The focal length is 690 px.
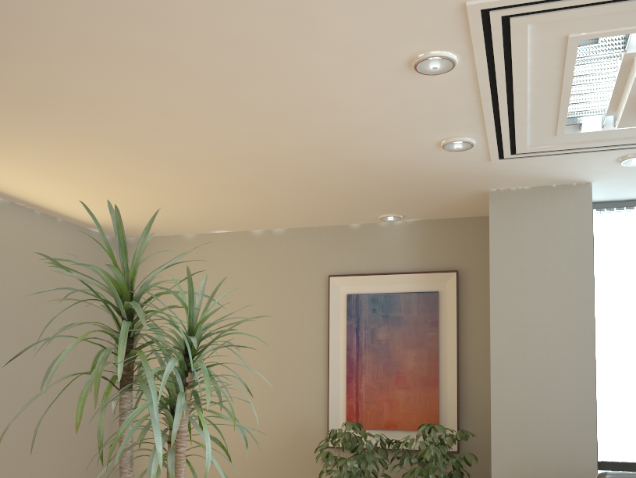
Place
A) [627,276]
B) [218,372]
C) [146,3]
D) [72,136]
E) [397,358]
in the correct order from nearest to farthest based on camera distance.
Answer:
[146,3] → [72,136] → [627,276] → [397,358] → [218,372]

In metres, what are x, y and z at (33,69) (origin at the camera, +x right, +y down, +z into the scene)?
(-1.47, -0.87, 3.69)

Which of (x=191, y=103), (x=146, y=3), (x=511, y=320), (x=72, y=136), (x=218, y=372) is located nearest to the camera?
(x=146, y=3)

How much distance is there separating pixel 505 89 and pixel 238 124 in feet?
5.28

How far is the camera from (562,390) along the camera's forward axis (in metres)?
5.34

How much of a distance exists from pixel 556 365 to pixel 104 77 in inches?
153

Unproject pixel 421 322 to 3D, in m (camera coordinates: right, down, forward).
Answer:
(1.00, 0.81, 6.66)

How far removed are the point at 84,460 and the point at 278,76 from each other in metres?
5.01

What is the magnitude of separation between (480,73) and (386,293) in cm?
342

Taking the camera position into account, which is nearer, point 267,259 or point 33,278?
point 33,278

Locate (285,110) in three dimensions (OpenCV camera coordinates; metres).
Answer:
(-0.19, -0.75, 4.21)

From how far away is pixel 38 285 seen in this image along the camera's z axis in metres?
6.54

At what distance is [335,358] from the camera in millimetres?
6835

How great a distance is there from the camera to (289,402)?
272 inches

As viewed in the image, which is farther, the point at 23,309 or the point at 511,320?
the point at 23,309

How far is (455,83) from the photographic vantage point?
3.83 metres

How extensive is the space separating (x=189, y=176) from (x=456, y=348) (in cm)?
295

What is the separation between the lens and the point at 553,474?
206 inches

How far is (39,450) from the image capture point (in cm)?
631

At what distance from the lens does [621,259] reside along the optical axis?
242 inches

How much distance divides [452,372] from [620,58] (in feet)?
11.8

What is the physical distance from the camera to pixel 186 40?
11.1 feet

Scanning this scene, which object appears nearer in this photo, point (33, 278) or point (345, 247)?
point (33, 278)
